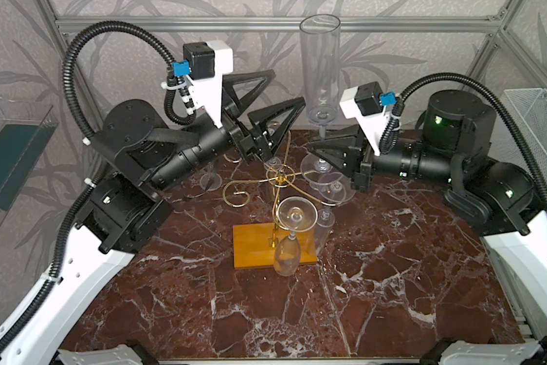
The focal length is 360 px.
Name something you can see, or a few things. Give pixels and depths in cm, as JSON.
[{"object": "front round wine glass", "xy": [295, 214], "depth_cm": 63.2}]
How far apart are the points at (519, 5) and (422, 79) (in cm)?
71.9
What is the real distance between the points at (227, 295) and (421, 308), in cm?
46.7
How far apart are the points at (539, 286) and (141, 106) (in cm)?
48.7
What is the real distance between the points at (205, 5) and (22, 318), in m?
0.815
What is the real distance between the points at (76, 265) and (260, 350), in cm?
55.2
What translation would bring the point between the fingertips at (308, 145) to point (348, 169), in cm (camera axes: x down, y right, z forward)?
3.6, 5.4, -2.9
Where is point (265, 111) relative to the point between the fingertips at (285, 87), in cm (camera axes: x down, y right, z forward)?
3.8, -2.7, -5.6
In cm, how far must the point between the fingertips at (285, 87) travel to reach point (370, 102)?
10.8
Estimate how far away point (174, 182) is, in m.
0.434
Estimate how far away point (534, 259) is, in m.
0.396
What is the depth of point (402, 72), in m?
1.120
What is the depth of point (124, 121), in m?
0.362
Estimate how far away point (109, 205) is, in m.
0.404
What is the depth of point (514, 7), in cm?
91.8
